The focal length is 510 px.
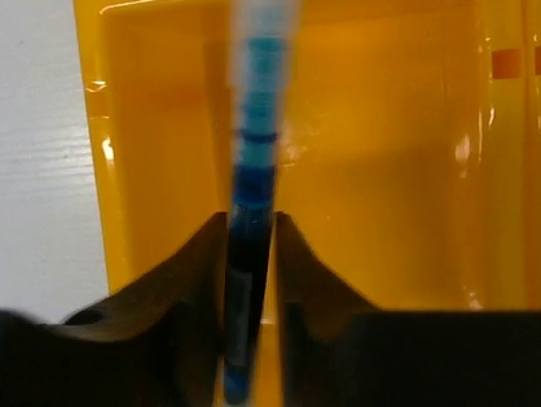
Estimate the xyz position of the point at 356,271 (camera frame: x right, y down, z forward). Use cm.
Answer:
(3.6, 2.8, 21.7)

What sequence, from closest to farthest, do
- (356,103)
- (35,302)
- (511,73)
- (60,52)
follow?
(511,73), (356,103), (60,52), (35,302)

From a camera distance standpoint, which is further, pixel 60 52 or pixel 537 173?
pixel 60 52

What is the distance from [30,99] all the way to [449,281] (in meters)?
0.21

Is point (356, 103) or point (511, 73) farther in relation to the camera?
point (356, 103)

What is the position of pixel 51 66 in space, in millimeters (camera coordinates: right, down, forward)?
(-103, -64, 232)

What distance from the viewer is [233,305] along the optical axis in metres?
0.13

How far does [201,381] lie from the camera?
0.296 feet

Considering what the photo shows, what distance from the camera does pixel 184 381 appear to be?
7.5 cm

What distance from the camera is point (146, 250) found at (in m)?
0.16

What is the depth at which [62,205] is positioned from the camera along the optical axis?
0.25 metres

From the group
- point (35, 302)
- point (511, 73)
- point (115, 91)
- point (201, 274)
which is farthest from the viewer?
point (35, 302)

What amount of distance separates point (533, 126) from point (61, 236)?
0.21 m

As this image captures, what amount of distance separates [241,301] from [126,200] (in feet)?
0.16

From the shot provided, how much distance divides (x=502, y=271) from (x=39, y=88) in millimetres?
211

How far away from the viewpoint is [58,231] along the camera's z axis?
249mm

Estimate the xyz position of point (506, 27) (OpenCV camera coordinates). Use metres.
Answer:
(0.057, -0.043, 0.120)

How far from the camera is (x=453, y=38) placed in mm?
188

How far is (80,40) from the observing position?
0.14 meters

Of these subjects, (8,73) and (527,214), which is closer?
(527,214)

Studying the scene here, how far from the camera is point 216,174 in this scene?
0.712ft

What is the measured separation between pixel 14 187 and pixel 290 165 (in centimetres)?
14.0

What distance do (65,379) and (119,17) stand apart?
123 mm
